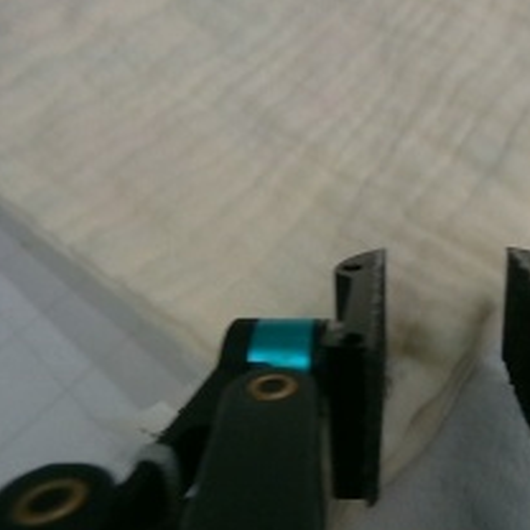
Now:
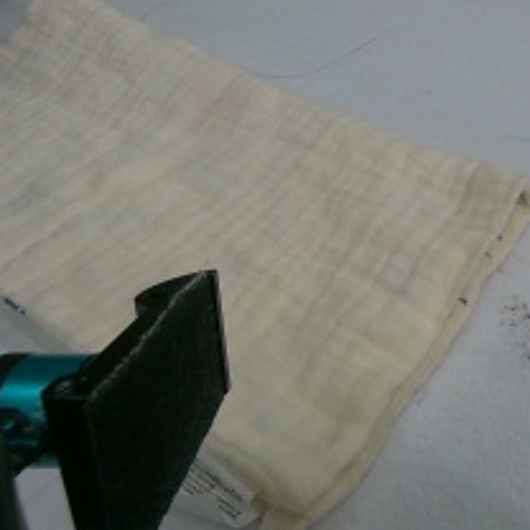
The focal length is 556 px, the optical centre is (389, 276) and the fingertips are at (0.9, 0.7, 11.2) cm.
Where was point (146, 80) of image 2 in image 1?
out of view
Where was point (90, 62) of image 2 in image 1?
out of view
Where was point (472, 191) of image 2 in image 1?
out of view
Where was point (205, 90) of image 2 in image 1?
out of view
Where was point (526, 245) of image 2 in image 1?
out of view
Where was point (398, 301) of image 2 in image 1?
[490, 185]
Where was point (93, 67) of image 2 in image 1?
out of view
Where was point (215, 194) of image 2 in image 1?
[231, 33]
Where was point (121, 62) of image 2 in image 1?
out of view
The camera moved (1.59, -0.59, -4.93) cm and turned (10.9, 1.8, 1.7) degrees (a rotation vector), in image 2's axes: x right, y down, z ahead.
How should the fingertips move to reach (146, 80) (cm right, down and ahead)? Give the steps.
Match in image 1: out of view, so can't triangulate
Estimated depth ≈ 27.3 cm
Right of the camera = (x − centre x) × depth ÷ focal length = (146 − 389) × 27.3 ÷ 556 = -11.9 cm
Down from the camera = (y − centre y) × depth ÷ focal length = (80 − 276) × 27.3 ÷ 556 = -9.6 cm
Offset = (right, down, depth) − fingertips = (-11.9, -9.6, 27.3) − (0.9, 0.7, 11.2) = (-12.8, -10.3, 16.1) cm
Between the fingers? no
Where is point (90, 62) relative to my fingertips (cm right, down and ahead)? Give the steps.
Match in image 1: out of view, so can't triangulate
Estimated depth ≈ 28.0 cm
Right of the camera ≈ -15.2 cm
Down from the camera ≈ -10.9 cm
Offset = (right, down, depth) − fingertips = (-15.2, -10.9, 28.0) − (0.9, 0.7, 11.2) = (-16.1, -11.6, 16.8) cm
Between the fingers? no
